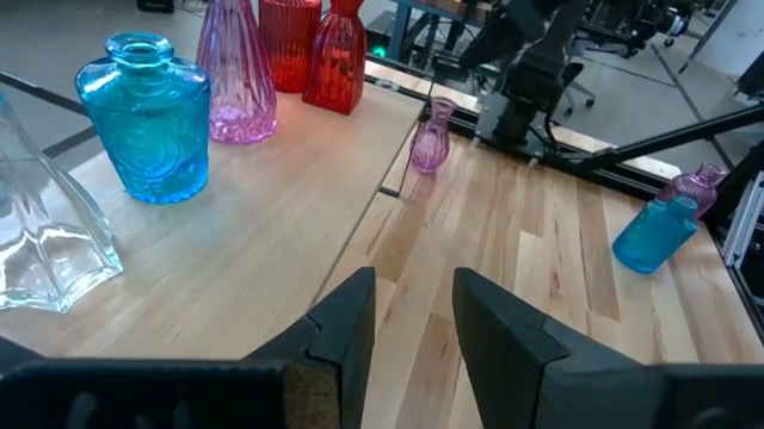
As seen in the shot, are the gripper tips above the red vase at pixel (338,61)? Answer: No.
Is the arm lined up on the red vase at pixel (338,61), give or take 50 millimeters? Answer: no
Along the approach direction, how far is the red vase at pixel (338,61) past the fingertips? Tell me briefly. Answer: The red vase at pixel (338,61): 295 millimeters.
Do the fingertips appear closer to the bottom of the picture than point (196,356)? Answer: No.
